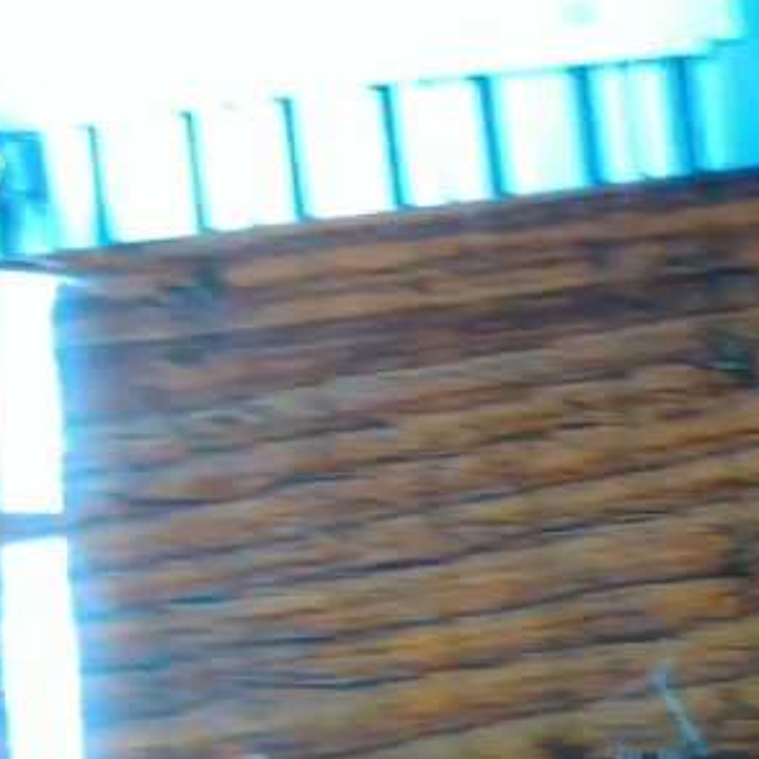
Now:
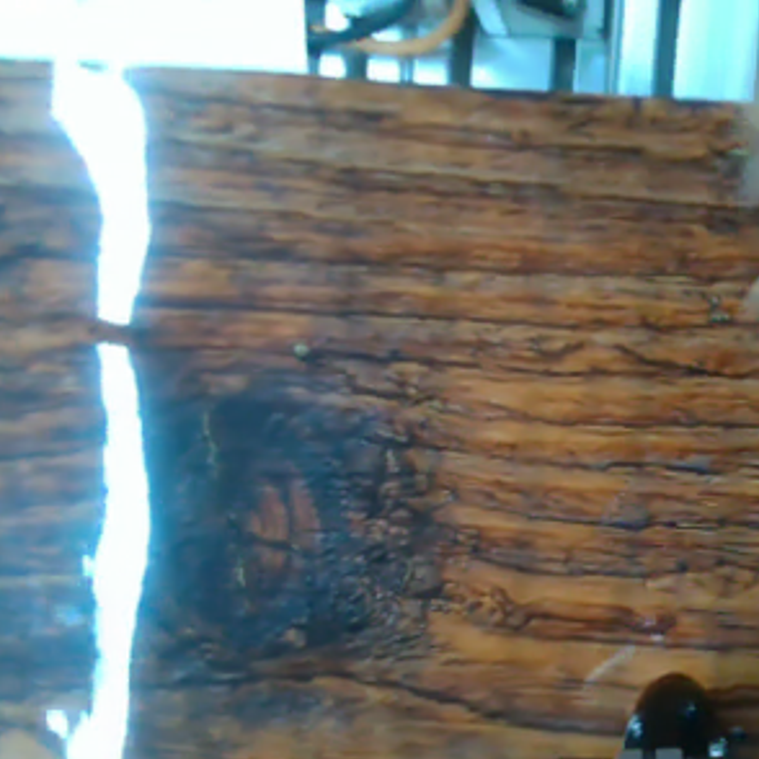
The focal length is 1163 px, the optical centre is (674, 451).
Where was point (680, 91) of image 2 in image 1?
[124, 233]
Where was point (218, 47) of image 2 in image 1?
out of view
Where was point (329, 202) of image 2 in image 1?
out of view
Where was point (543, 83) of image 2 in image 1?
out of view
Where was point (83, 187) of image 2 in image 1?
out of view
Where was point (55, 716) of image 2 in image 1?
out of view
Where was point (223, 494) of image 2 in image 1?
out of view
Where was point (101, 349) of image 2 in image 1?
out of view
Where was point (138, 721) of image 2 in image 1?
out of view
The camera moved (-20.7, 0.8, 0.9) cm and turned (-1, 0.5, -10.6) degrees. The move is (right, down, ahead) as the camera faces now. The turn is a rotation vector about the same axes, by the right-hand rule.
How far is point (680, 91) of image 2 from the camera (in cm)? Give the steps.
Same point in image 1: (124, 233)
Lens distortion: small
With the camera's turn undone = (124, 233) rotated by (1, -0.5, 10.6) degrees = (161, 112)
Shift in x = 161 - 680 = -519 px
Pixels from centre = 161 - 674 = -513 px
Depth = (focal length * move right - pixels from centre * move ahead) / shift = (1163 * (-20.7) - (-513) * 0.9) / (-519) = (-24074.1 - (-461.7)) / (-519) = -23612.4 / (-519) = 45.5 cm
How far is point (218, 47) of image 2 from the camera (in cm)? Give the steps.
Same point in image 1: out of view, so can't triangulate
Estimated depth: about 45.3 cm
